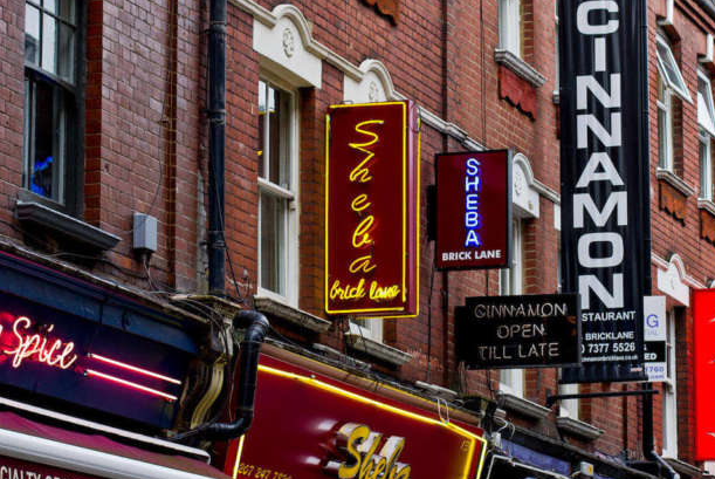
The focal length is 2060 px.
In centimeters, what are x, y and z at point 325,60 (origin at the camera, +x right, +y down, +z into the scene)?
(-27, -152, 1749)

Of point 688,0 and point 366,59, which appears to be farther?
point 688,0

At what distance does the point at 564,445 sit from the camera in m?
21.8

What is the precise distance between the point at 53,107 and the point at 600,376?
9397 millimetres

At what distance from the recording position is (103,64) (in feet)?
46.4

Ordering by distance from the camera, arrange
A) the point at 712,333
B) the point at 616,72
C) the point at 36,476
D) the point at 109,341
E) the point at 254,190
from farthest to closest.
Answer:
the point at 712,333
the point at 616,72
the point at 254,190
the point at 109,341
the point at 36,476

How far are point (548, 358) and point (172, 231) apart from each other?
17.6 feet

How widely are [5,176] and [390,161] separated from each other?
467 cm

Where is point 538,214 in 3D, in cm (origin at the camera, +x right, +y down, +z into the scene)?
(196, -27, 2227)

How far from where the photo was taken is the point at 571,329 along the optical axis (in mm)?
18997

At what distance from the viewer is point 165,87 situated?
49.2 ft

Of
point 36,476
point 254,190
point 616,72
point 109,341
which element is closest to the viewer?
point 36,476

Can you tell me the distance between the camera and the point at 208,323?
14405 mm

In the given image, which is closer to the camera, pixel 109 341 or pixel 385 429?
pixel 109 341

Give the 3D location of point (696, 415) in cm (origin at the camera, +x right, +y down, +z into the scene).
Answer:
(427, 221, 2589)

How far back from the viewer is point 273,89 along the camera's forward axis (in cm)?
1707

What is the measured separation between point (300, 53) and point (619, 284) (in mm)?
5788

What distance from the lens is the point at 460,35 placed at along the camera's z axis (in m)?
20.6

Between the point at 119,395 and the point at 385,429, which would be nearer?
the point at 119,395

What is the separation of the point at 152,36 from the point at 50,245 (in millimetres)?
2281

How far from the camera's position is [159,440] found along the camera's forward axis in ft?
43.8

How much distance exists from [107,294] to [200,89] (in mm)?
2609

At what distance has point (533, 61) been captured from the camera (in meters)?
22.8
